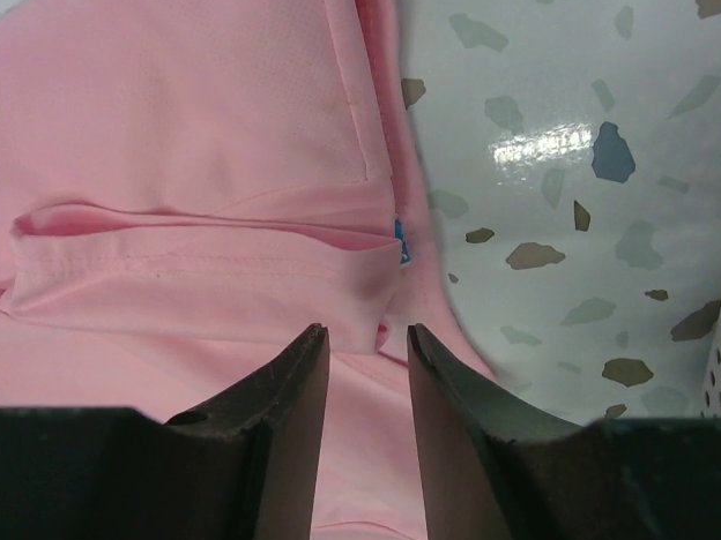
Q1. In terms of distance to the camera, which is greater: the surface at (685, 293) or the surface at (371, 392)? Tell me briefly.
A1. That would be the surface at (371, 392).

Q2. I need to know: is the surface at (61, 325) nearer the camera than the surface at (384, 167) is? Write 1 for yes and 0 for no.
A2. 0

Q3. Could you estimate how far the surface at (171, 230) is from the camera? Tell me briefly.
A3. Looks like 17.8 centimeters.

Q4. Not the pixel distance, the real one: how far is the surface at (417, 194) from the surface at (61, 325)? Tell me briefly.
A4. They're about 16.2 centimeters apart.

Q5. the depth at the surface at (417, 194)? Tell me briefly.
A5. It's about 16.5 centimeters away.

Q6. Please give distance of the surface at (224, 105) from the surface at (685, 293). Tell me briefly.
A6. Straight line: 18.3 centimeters.

Q7. dist the surface at (371, 392) to the surface at (384, 167)? Tell me briefly.
A7. Somewhere around 11.7 centimeters.

